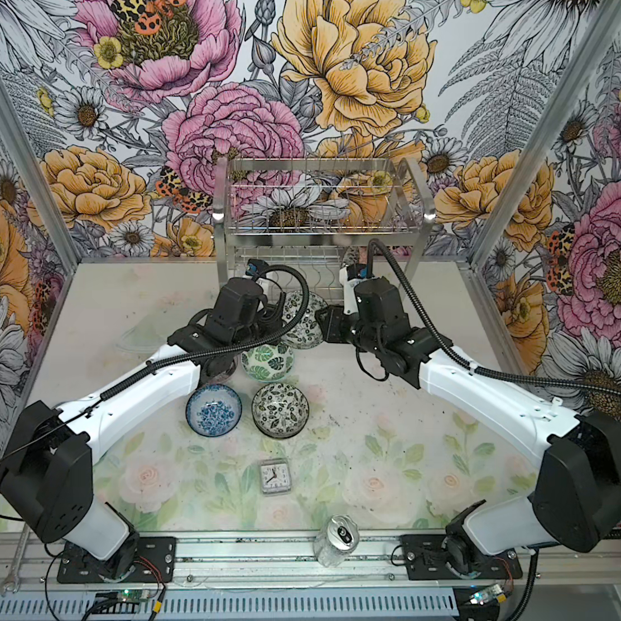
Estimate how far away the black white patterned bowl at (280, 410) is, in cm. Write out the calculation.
True size ≈ 11.4 cm
Edges: (280, 382), (280, 438)
Size in pixels = 438 - 382 = 56 px
Focal length ≈ 420 px
Depth = focal length * true size / size in pixels = 420 * 11.4 / 56 = 85.5 cm
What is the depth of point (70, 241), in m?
1.19
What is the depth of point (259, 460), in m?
0.87
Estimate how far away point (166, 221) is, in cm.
116.2
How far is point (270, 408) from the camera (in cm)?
90.4
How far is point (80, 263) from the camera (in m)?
1.23
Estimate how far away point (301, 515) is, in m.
0.80
